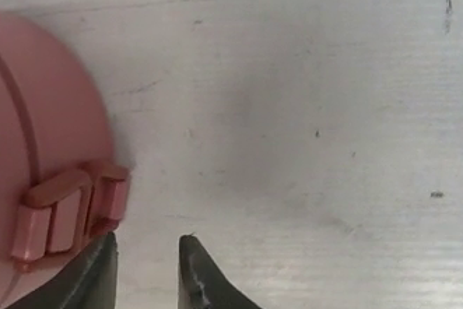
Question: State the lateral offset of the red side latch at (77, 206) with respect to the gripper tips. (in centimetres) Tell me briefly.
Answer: Should be 2.9 centimeters left.

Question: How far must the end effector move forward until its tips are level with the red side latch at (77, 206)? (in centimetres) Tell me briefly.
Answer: About 4.4 centimeters.

